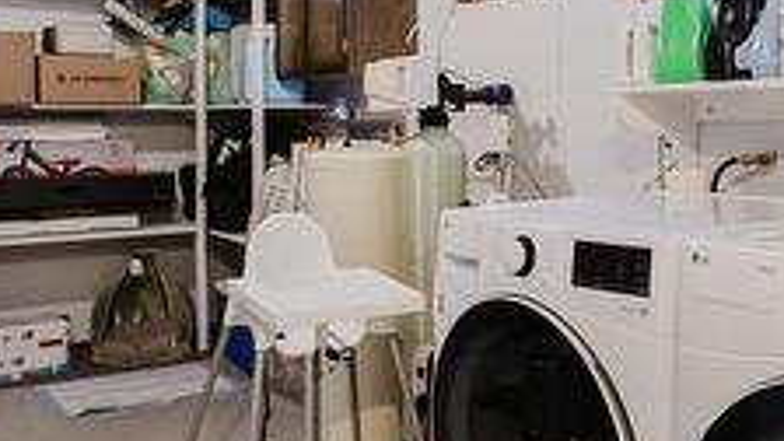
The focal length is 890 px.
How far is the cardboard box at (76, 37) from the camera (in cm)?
390.6
